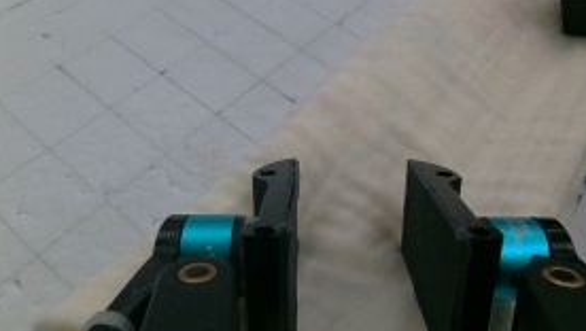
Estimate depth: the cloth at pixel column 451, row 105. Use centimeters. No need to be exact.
About 13 cm from the camera.
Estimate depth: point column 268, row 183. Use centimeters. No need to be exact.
About 9 cm from the camera.
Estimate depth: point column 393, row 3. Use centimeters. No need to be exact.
About 17 cm from the camera.
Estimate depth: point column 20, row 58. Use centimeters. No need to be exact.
About 14 cm from the camera.
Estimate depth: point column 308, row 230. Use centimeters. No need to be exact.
About 10 cm from the camera.
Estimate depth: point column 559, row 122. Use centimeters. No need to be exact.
About 13 cm from the camera.
